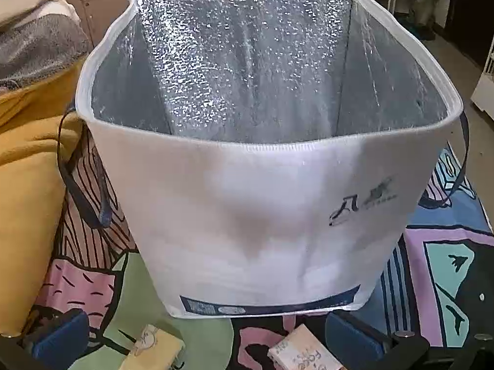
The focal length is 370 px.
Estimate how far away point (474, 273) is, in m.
0.432
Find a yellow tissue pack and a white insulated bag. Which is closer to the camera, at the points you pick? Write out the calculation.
Yellow tissue pack: at (151, 358), depth: about 40.5 cm
White insulated bag: at (260, 219), depth: about 23.6 cm
Depths: 23.6 < 40.5
Answer: white insulated bag
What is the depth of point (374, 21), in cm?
29.9
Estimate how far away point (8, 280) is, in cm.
38.6
